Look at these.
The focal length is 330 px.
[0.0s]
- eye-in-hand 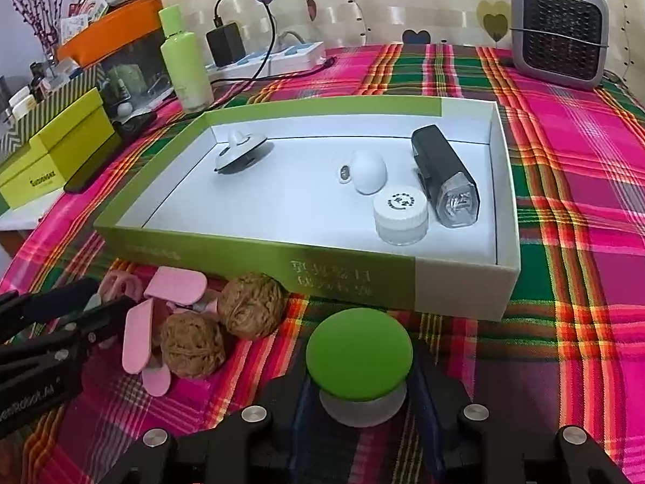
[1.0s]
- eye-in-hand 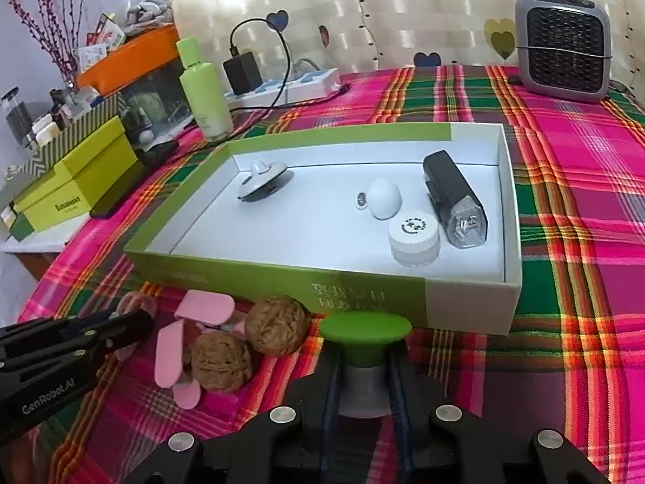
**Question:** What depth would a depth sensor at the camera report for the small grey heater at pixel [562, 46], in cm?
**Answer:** 25.9 cm

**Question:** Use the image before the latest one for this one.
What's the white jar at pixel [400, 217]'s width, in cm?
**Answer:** 2.6 cm

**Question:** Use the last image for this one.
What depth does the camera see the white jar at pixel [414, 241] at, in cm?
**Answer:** 16.1 cm

